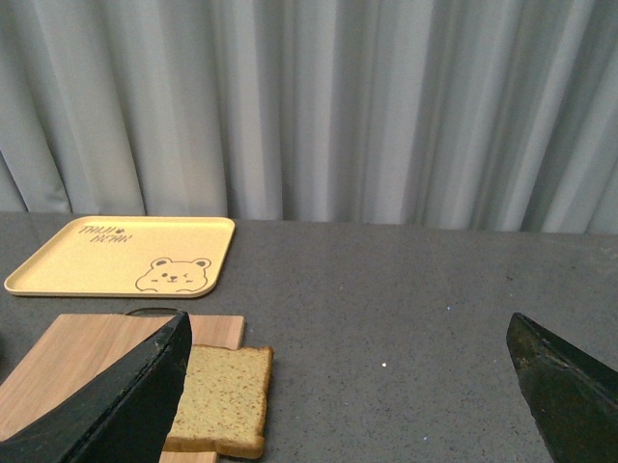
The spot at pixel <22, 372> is 0.015 m above the table.
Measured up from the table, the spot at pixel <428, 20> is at 0.352 m.
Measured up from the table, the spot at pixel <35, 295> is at 0.000 m.
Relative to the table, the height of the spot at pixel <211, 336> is 0.015 m.
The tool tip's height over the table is 0.282 m.
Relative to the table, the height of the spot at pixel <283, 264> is 0.000 m.
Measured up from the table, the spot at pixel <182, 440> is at 0.025 m.
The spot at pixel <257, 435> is 0.027 m above the table.
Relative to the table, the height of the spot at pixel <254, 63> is 0.287 m.
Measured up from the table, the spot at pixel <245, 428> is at 0.028 m.
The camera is 0.351 m above the table.
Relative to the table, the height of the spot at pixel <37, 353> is 0.016 m.
